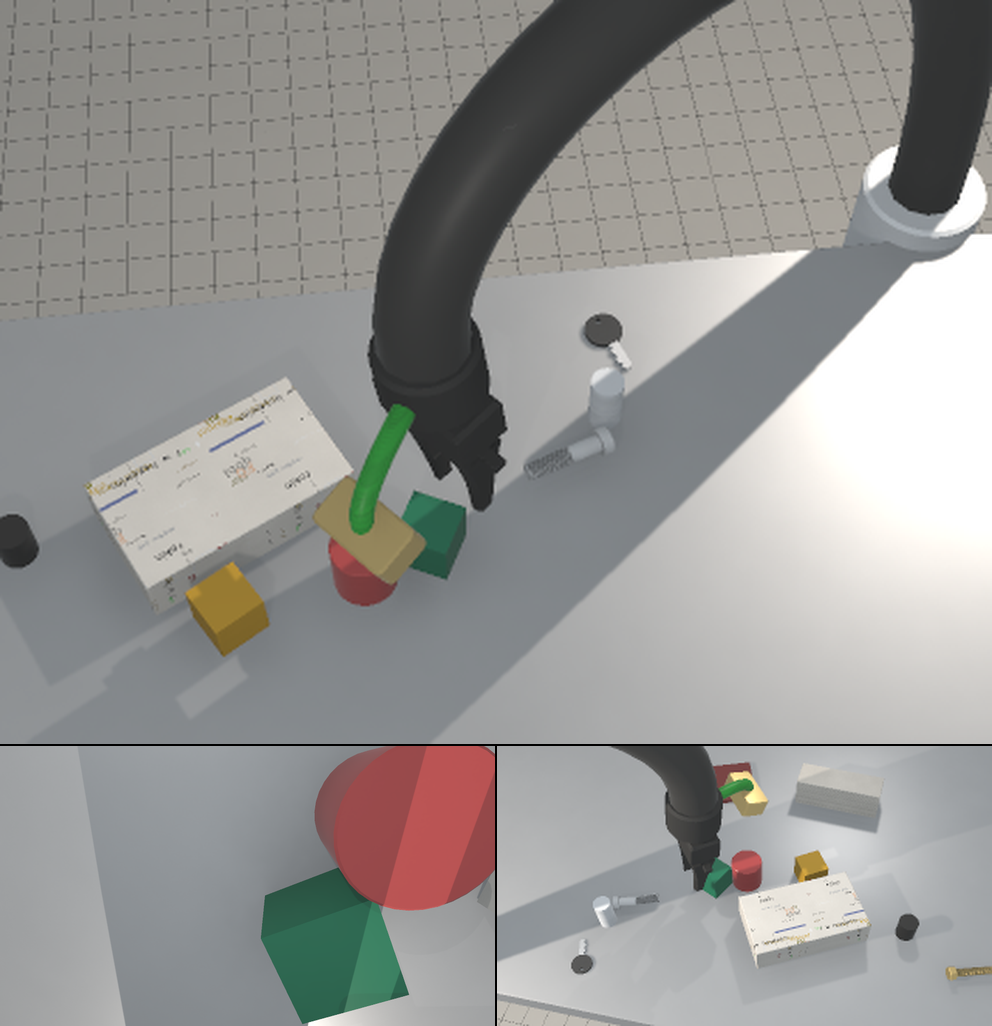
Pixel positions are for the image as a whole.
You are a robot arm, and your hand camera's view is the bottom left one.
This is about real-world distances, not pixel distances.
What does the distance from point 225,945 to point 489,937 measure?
0.359ft

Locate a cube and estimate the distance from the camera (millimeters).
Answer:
(330, 947), 93 millimeters

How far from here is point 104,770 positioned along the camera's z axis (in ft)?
0.379

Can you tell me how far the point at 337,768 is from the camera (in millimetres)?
103

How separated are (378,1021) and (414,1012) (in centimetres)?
1.6

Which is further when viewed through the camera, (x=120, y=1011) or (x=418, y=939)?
(x=120, y=1011)

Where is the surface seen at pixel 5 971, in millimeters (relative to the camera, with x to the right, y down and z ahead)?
(-121, 42, 154)

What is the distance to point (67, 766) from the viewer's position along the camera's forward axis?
116mm

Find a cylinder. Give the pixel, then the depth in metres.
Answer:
[412,823], 0.072 metres

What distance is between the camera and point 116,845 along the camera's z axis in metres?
0.126

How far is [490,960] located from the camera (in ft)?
0.420

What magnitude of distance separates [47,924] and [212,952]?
0.254 ft

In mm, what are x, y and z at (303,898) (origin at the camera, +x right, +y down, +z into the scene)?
(20, 5, 107)

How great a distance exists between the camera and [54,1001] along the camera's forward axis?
0.158m

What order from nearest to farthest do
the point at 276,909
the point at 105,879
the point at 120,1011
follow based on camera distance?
1. the point at 276,909
2. the point at 105,879
3. the point at 120,1011

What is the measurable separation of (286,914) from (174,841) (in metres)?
0.054

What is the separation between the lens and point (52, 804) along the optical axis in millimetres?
122

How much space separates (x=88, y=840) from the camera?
0.413 feet

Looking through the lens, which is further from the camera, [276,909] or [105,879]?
[105,879]
